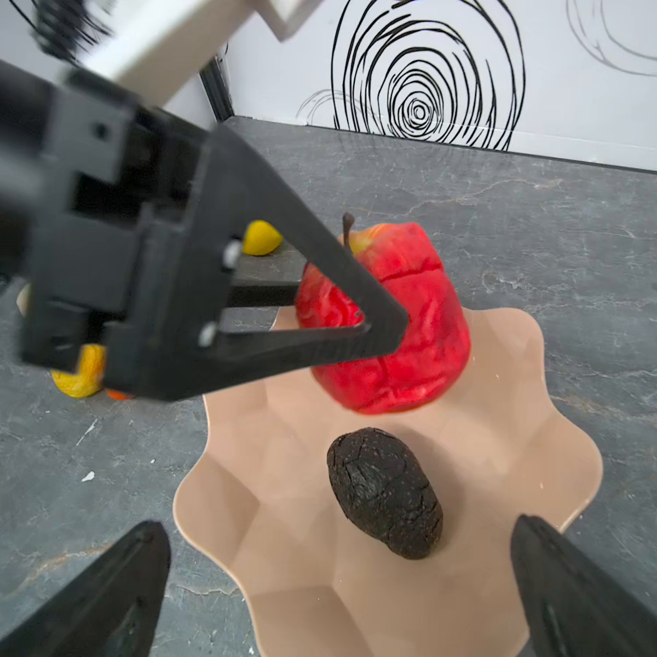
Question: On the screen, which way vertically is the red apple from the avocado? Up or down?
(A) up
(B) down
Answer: (A) up

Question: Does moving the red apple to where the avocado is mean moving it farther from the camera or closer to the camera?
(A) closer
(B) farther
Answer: (B) farther

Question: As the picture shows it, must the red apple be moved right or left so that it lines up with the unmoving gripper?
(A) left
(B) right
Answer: (A) left

